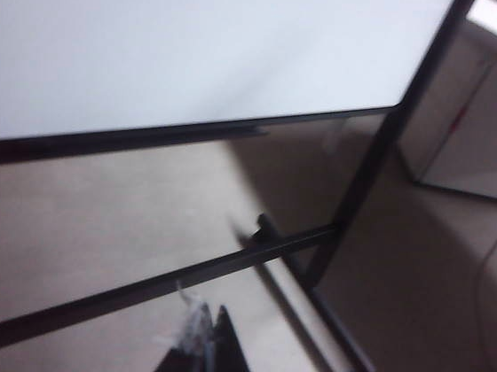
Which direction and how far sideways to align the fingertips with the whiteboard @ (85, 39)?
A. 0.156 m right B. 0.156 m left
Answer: B
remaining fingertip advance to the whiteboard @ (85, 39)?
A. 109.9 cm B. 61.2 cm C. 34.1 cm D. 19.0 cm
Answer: C
